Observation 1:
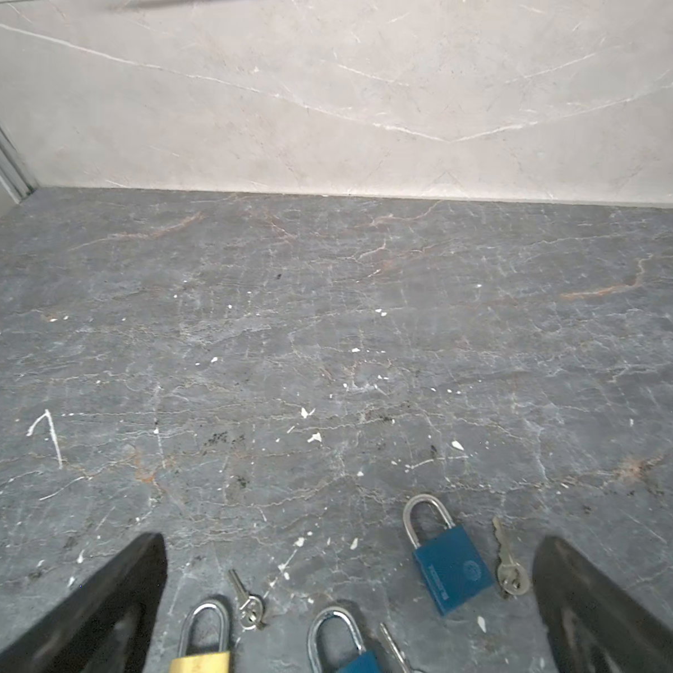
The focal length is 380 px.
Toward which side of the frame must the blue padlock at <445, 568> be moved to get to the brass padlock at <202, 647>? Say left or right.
left
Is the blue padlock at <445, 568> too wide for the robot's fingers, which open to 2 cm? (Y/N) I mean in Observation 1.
Y
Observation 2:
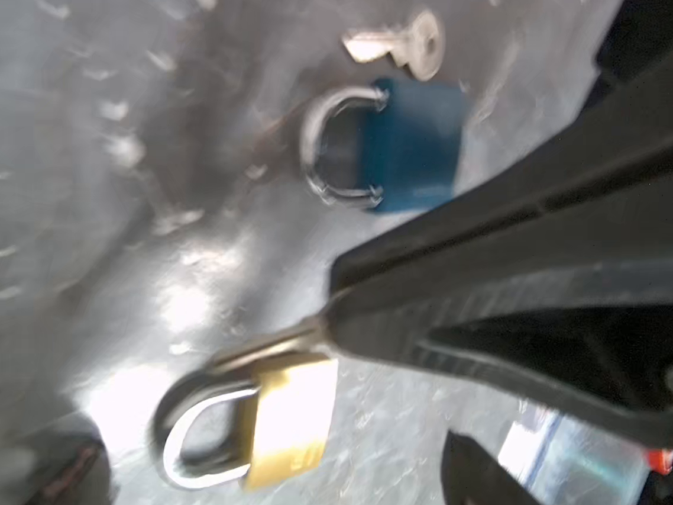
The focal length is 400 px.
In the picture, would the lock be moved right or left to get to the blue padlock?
right
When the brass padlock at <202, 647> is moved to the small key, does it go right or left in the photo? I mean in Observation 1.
right
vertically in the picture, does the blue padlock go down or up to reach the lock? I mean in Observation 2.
down
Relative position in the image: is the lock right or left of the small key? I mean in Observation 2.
left
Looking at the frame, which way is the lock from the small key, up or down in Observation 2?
down
